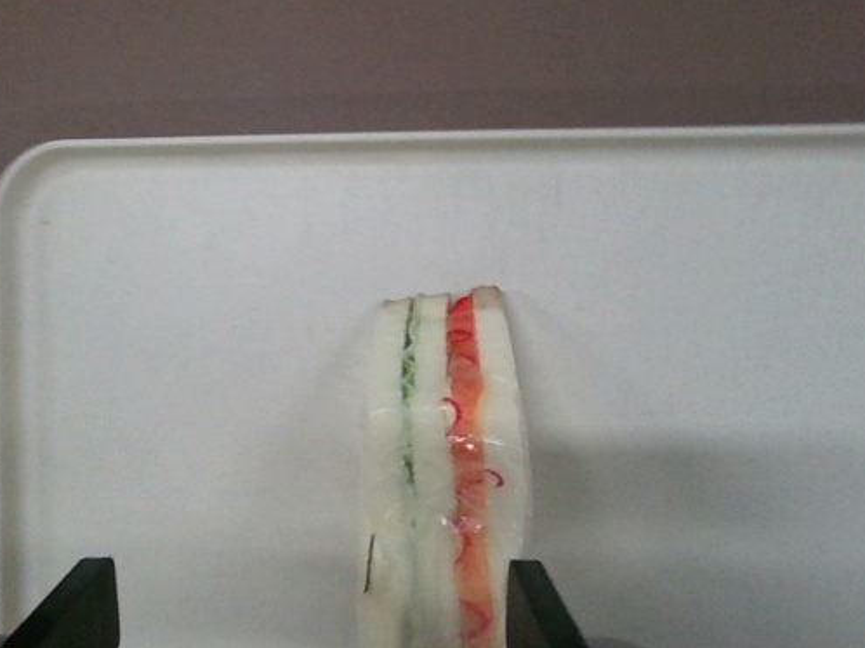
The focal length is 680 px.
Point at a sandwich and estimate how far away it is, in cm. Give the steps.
Location: (442, 502)
Edge pixels: (360, 500), (529, 504)
Apparent size = sqrt((529 - 360)^2 + (504 - 500)^2) = 169 px
Real size: about 5.2 cm
Distance = focal length * real size / apparent size = 680 * 5.2 / 169 = 20.9 cm
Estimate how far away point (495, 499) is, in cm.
20.0
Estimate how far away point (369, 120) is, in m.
0.27
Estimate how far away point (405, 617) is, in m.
0.20
